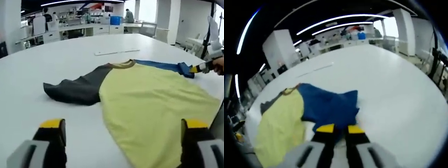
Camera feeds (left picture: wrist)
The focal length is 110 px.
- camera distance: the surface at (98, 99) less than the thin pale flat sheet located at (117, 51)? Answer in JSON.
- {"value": true}
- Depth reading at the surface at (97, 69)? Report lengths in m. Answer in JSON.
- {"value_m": 0.42}
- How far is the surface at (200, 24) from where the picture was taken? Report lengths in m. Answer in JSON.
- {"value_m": 2.79}
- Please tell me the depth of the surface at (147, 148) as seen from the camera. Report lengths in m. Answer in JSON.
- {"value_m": 0.17}
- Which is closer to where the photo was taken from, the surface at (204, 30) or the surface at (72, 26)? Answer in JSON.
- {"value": "surface at (72, 26)"}
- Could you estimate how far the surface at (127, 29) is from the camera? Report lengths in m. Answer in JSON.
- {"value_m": 2.93}
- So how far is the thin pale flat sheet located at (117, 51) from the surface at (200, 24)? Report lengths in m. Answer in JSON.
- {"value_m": 4.88}
